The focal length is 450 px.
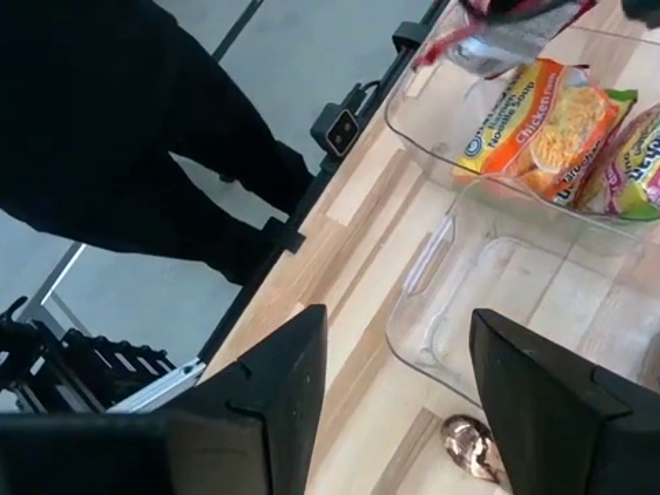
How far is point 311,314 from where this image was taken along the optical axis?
10.0 centimetres

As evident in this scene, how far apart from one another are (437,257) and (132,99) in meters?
0.493

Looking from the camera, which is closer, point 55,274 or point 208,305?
point 208,305

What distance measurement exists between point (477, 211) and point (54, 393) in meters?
0.558

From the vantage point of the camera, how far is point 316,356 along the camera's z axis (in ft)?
0.299

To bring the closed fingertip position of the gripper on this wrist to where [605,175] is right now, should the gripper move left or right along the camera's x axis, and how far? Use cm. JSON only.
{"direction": "right", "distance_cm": 20.1}

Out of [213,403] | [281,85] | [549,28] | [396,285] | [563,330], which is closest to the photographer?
[213,403]

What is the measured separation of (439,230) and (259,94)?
1634mm

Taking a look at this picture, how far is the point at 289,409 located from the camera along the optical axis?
0.232 feet

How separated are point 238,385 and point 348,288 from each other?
421 millimetres

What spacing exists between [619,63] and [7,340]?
79.0 centimetres

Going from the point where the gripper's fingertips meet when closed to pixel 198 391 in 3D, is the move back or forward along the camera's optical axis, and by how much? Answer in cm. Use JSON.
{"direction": "back", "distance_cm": 4.2}

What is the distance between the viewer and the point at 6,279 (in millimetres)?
2101

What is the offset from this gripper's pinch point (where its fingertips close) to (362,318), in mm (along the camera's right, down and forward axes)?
(17, 55, 359)

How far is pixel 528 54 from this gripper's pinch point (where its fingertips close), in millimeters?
331

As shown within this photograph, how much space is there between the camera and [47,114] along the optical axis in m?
0.586

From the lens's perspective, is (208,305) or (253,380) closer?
(253,380)

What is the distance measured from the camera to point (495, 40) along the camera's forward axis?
340 mm

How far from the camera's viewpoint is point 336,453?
1.413ft

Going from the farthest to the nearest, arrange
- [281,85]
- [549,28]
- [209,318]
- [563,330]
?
[281,85] → [209,318] → [563,330] → [549,28]

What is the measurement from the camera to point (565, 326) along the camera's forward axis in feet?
1.266

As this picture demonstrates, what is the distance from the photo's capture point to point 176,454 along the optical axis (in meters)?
0.037

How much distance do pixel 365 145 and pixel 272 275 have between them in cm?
19.2

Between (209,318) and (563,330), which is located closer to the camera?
(563,330)

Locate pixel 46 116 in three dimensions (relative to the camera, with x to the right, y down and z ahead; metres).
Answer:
(-0.358, -0.166, 0.586)

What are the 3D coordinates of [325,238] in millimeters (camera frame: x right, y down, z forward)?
(-5, -10, 519)

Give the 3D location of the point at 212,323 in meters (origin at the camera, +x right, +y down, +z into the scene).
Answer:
(-0.410, 0.269, 1.597)
